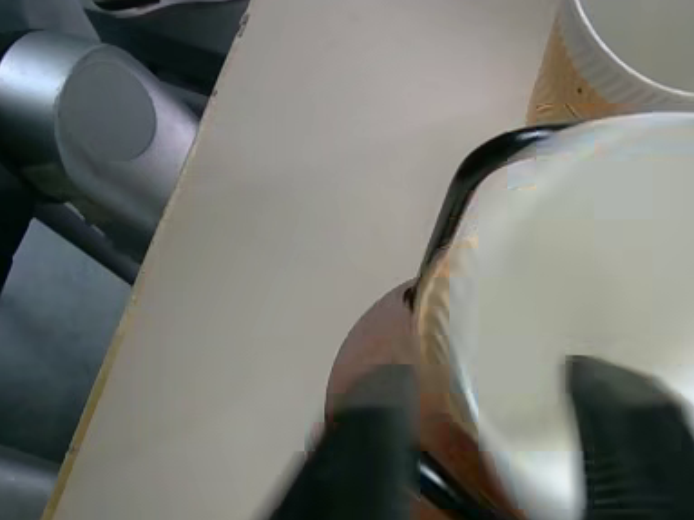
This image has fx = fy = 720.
### distance pixel <323, 200> and pixel <303, 252>
(in m)
0.023 m

### Which is closest to the camera between pixel <252, 200> and pixel <136, 151>?
pixel <252, 200>

### camera to pixel <321, 247> distance pls
(in m)
0.274 m

